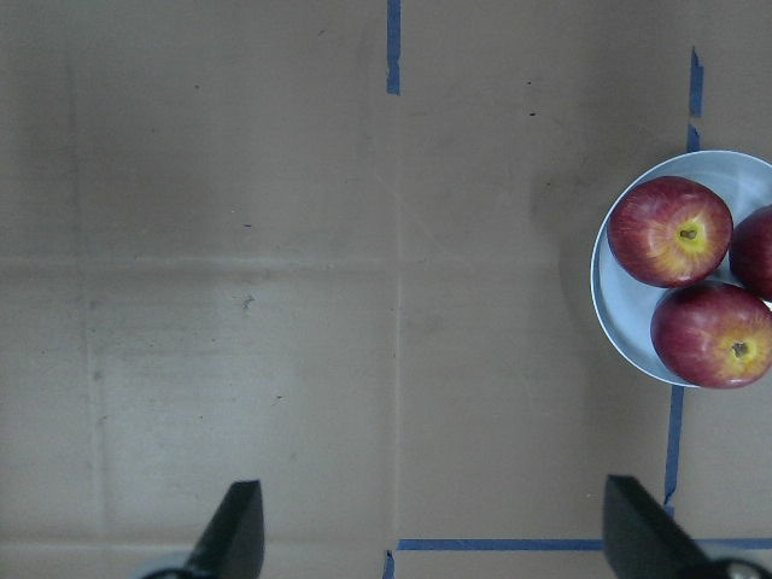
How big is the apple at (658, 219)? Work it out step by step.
Physical size ≈ 7.7 cm
Endpoints: (630, 191), (711, 272)
Size in pixels = √((711 - 630)² + (272 - 191)²) = 115 px
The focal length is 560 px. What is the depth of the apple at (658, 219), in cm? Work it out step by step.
Distance = focal length × physical size / size in pixels = 560 × 7.7 / 115 = 37.5 cm
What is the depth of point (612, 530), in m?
0.140
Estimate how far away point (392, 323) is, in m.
0.451
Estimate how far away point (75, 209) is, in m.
0.439
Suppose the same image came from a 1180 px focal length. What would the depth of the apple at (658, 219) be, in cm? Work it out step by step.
Distance = focal length × physical size / size in pixels = 1180 × 7.7 / 115 = 79.0 cm
